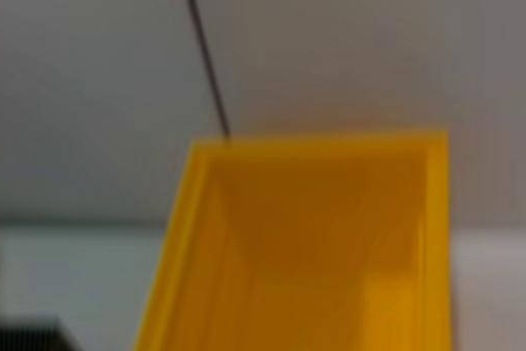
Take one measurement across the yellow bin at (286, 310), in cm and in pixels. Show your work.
Real span ≈ 14.5 cm
Opposite edges: (147, 310), (449, 310)
Span in the image = 449 − 147 = 302 px
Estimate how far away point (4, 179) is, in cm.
51.2
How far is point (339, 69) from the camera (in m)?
0.362
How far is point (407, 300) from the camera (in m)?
0.396
